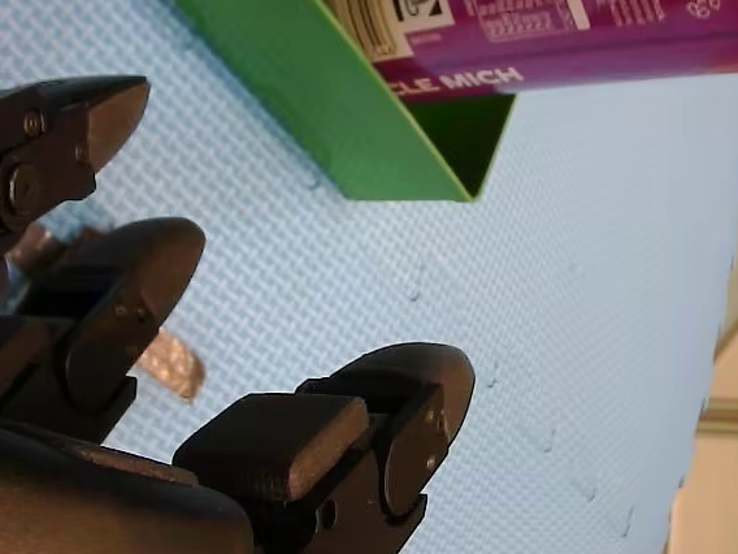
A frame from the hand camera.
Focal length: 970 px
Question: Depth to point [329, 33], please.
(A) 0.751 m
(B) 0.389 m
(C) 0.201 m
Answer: C

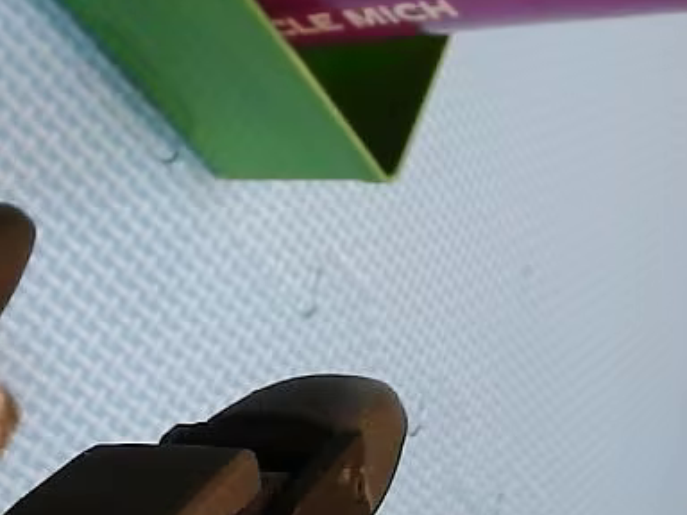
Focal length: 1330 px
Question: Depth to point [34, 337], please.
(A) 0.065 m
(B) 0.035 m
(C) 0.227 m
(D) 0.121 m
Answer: C

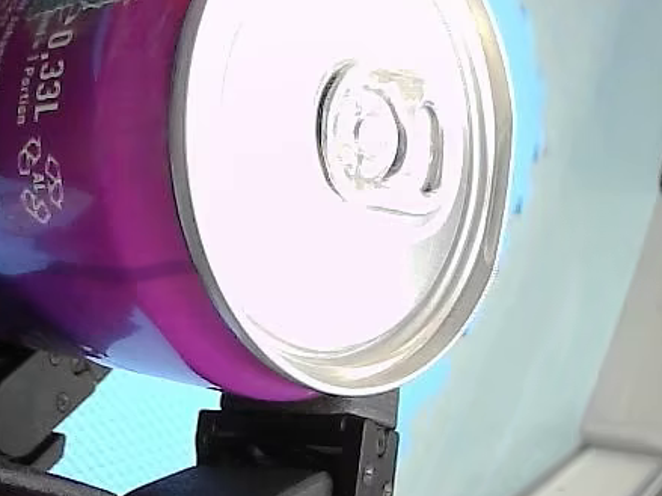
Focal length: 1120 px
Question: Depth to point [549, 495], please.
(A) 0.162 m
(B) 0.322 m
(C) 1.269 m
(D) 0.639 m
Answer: C

